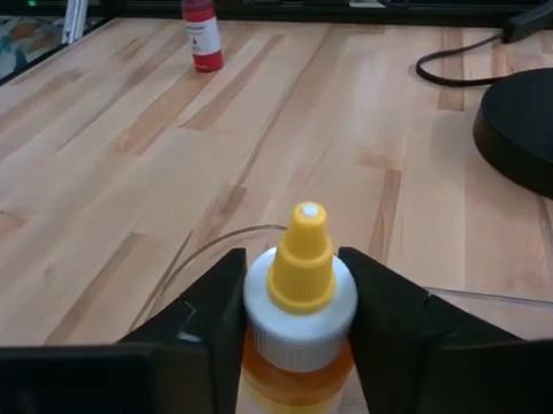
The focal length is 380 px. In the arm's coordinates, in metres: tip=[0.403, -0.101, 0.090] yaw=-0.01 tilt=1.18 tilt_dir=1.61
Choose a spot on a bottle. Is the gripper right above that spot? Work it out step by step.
Bottle: at (301, 297)
Where the gripper would land: (310, 398)
Gap right in the picture: about -0.001 m
Gap up in the picture: about -0.021 m (as if seen from straight overhead; perspective puts the point's pixel above the landing spot)
Picture right, in the arm's axes = (cos(yaw), sin(yaw)) = (cos(-0.01), sin(-0.01)) = (1.000, -0.010)
Picture up, in the arm's axes = (-sin(yaw), cos(yaw)) = (0.010, 1.000)
Move = gap right * picture right + gap up * picture up = -0.001 * (1.000, -0.010) + (-0.021) * (0.010, 1.000) = (-0.001, -0.021) m
Goal = tip + move = (0.403, -0.101) + (-0.001, -0.021) = (0.402, -0.122) m
Distance to move = sqrt((-0.001)^2 + (-0.021)^2) = 0.021 m
Lined up (within 0.02 m)? 0.021 >= 0.02, so no
